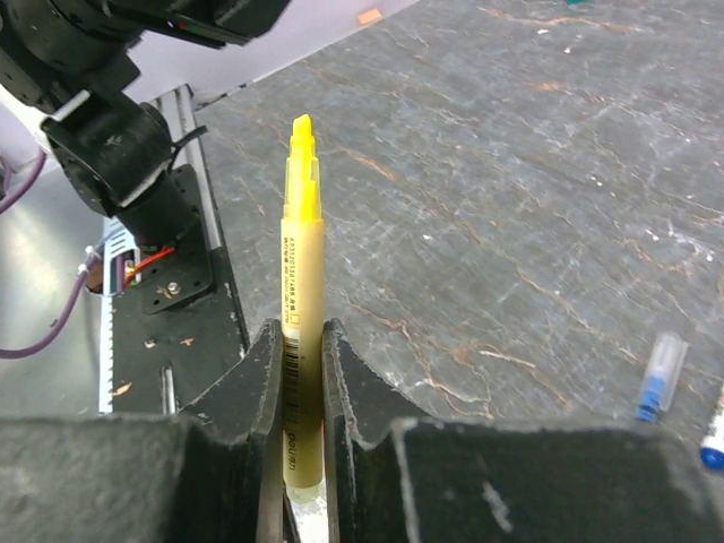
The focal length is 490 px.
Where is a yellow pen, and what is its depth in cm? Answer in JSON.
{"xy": [301, 225], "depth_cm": 12.1}
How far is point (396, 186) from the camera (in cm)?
43.1
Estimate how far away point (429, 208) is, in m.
0.402
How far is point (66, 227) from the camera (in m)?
0.572
